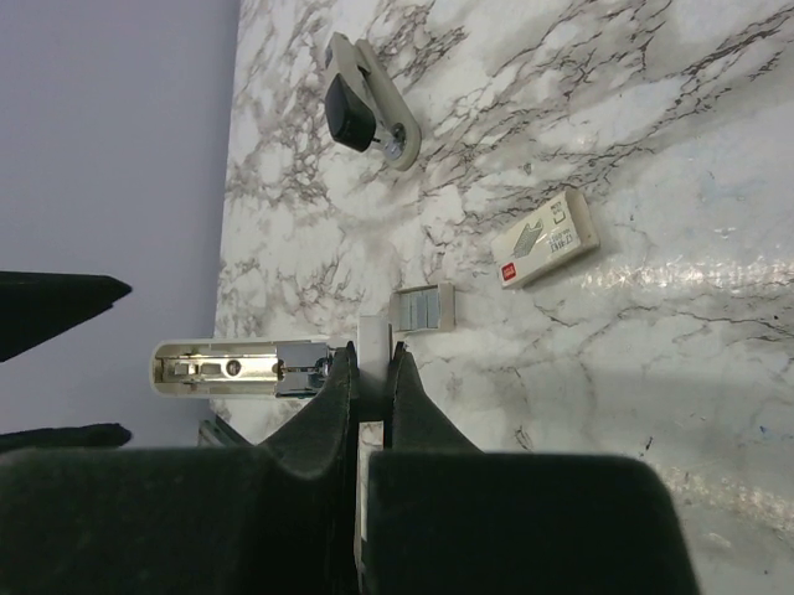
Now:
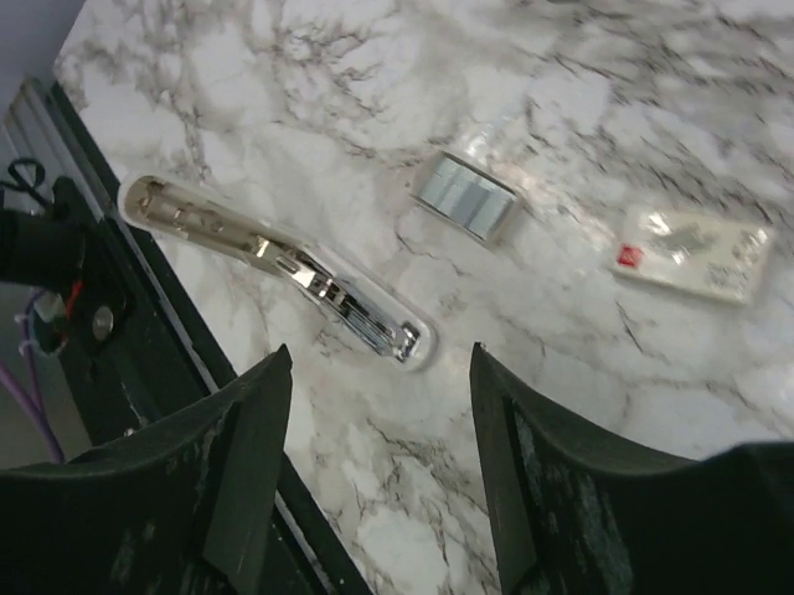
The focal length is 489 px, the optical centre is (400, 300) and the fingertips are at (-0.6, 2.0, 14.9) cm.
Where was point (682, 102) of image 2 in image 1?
[492, 164]
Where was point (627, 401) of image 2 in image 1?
[582, 367]
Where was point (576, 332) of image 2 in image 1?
[527, 345]
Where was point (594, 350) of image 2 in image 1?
[544, 348]
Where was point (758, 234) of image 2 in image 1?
[558, 201]
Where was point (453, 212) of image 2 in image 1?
[418, 323]
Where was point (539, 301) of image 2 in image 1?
[496, 342]
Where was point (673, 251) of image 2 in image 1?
[527, 248]
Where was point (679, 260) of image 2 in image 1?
[532, 251]
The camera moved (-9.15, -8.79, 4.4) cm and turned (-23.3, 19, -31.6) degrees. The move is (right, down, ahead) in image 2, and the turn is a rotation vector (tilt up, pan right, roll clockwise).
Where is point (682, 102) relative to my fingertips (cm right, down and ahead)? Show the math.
Same point in image 1: (492, 164)
Lens distortion: small
Without the rotation = (492, 164) rotated by (23.3, -19, 31.6) degrees = (464, -32)
Parallax in x = 464 − 682 = -218 px
Pixels from centre = 464 − 400 = 64 px
Depth = (focal length × move right − pixels from centre × move ahead) / parallax = (489 × (-9.15) − 64 × 4.4) / (-218) = (-4474.35 − 281.6) / (-218) = -4755.95 / (-218) = 21.8 cm
Right of the camera ≈ 12.8 cm
Down from the camera ≈ -9.0 cm
From the fingertips = (right, down, depth) − fingertips = (12.8, -9.0, 21.8) − (-0.6, 2.0, 14.9) = (13.4, -11.0, 6.9) cm
Would closing now pinch that exact spot? no
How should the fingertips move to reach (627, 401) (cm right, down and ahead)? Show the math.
Same point in image 1: (582, 367)
Lens distortion: small
Without the rotation = (582, 367) rotated by (23.3, -19, 31.6) degrees = (413, 214)
Parallax in x = 413 − 627 = -214 px
Pixels from centre = 413 − 400 = 13 px
Depth = (focal length × move right − pixels from centre × move ahead) / parallax = (489 × (-9.15) − 13 × 4.4) / (-214) = (-4474.35 − 57.2) / (-214) = -4531.55 / (-214) = 21.2 cm
Right of the camera = (x − centre x) × depth / focal length = (627 − 400) × 21.2 / 489 = 9.8 cm
Down from the camera = (y − centre y) × depth / focal length = (401 − 300) × 21.2 / 489 = 4.4 cm
From the fingertips = (right, down, depth) − fingertips = (9.8, 4.4, 21.2) − (-0.6, 2.0, 14.9) = (10.4, 2.4, 6.3) cm
Would closing now pinch that exact spot? no
